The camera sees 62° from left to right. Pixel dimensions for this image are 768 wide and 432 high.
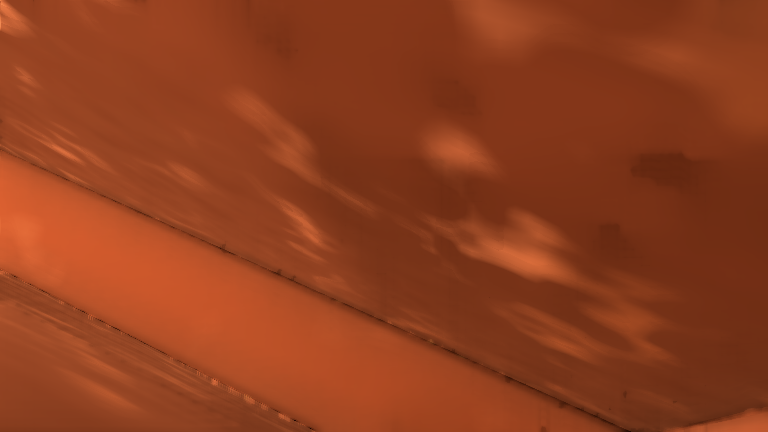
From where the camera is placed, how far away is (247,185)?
329 mm

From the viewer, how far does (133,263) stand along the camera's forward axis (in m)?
0.57

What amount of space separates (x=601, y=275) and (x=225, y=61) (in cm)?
14.6

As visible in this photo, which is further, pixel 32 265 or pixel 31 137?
pixel 32 265

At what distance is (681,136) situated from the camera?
0.439ft

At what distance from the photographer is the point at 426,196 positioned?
23.0 centimetres

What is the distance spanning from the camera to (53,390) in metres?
0.12

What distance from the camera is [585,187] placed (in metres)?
0.17

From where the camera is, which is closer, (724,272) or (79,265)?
(724,272)

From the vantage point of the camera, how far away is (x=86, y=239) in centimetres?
58.2

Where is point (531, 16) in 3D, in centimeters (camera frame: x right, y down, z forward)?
(2.8, -3.8, 12.2)

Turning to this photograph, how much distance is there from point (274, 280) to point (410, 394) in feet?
0.49

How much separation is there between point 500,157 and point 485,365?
0.34 m

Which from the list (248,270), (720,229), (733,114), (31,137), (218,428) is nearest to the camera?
(733,114)

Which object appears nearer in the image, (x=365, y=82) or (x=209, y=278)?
(x=365, y=82)

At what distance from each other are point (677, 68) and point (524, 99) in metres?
0.04

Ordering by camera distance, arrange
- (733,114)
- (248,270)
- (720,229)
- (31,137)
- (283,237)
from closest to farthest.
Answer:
(733,114) → (720,229) → (283,237) → (31,137) → (248,270)

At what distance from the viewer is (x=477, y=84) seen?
5.93 inches

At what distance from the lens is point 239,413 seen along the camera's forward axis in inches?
11.66

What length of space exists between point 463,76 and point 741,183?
0.215 feet

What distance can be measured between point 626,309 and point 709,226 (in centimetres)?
8.8

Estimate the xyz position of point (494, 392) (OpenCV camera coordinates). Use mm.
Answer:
(85, 136, 490)

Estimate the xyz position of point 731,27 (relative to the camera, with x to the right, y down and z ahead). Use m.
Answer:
(0.056, -0.030, 0.103)
